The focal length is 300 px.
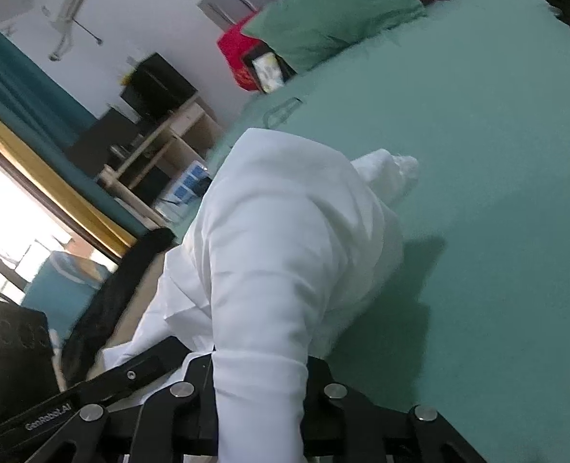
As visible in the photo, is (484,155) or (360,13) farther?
(360,13)

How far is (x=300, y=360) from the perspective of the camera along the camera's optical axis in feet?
0.248

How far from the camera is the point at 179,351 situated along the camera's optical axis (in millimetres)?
150

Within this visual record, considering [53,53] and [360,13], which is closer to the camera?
[360,13]

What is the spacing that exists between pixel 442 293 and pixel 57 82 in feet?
8.406

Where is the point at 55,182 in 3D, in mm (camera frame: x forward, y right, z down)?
(1260, -1236, -306)

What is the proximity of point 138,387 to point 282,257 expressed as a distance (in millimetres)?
113

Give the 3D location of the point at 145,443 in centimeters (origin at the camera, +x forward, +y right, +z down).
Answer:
(5.0, -3.1, 4.8)

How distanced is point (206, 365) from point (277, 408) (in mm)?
35

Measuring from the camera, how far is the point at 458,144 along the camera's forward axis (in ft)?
0.876

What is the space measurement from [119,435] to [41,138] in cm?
188.0

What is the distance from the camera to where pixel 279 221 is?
0.315ft

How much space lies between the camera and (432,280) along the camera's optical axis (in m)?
0.194

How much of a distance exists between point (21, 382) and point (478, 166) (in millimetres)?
394

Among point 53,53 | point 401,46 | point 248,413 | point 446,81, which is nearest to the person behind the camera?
point 248,413

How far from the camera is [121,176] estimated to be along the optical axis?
58.79 inches

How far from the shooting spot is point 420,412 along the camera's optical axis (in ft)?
0.223

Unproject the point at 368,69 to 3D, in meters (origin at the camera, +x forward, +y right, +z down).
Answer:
(0.627, 0.209, -0.394)

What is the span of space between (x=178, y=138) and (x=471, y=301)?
1.833 meters

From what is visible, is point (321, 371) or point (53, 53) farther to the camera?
point (53, 53)

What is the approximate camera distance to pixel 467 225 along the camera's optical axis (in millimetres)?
203

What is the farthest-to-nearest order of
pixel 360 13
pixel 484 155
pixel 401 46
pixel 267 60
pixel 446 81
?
pixel 267 60 > pixel 360 13 > pixel 401 46 > pixel 446 81 > pixel 484 155

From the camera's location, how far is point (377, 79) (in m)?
0.543
